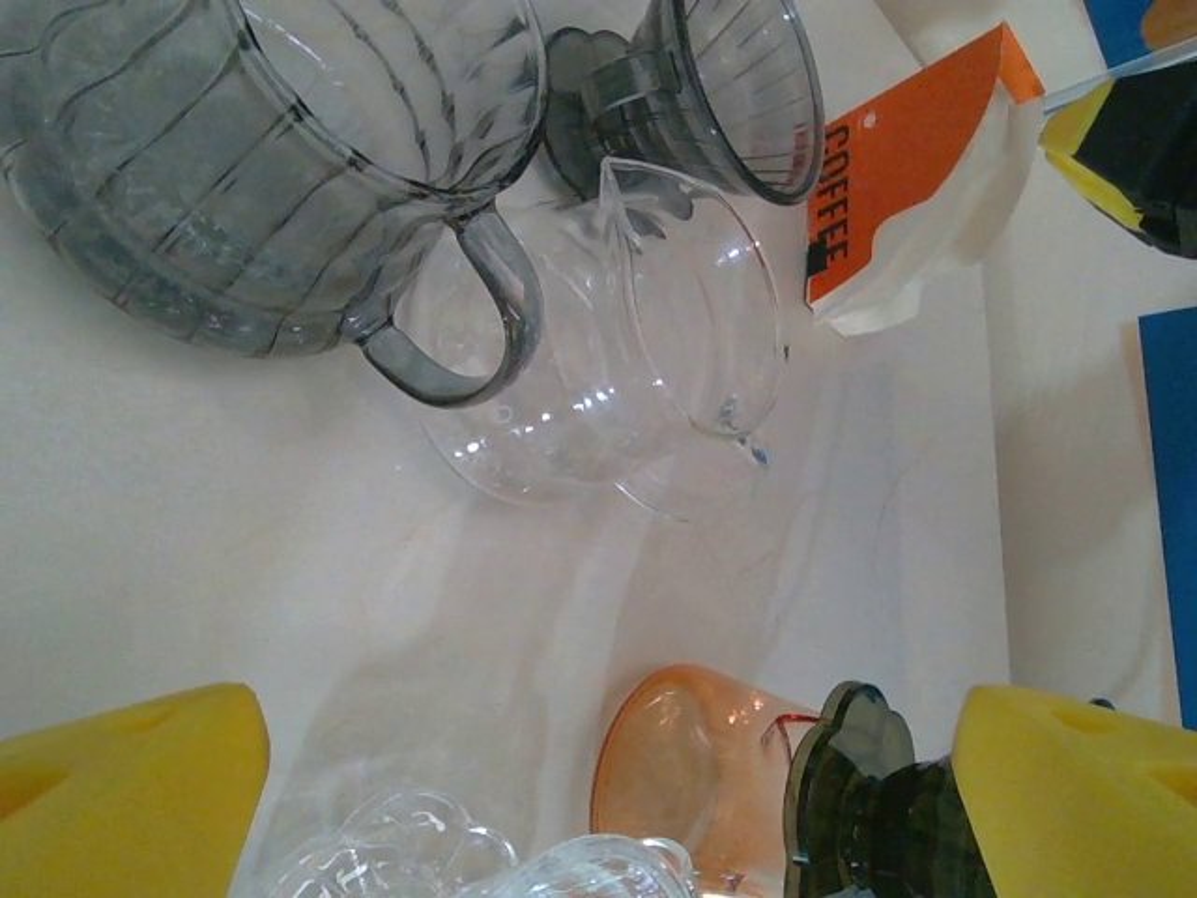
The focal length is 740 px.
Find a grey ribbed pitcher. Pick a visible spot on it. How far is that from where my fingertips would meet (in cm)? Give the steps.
Where the fingertips would meet: at (611, 721), depth ≈ 9.4 cm
Grey ribbed pitcher: at (251, 167), depth ≈ 13.9 cm
Forward = object depth - fingertip depth = 13.9 - 9.4 = 4.5 cm
Right of the fingertips ≈ -6.8 cm
Down from the fingertips ≈ -8.8 cm
Distance = √(forward² + right² + down²) = √(4.5² + (-6.8)² + (-8.8)²) = 12.0 cm
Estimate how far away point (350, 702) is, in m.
0.218
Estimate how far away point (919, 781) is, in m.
0.230
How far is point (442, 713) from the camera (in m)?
0.241
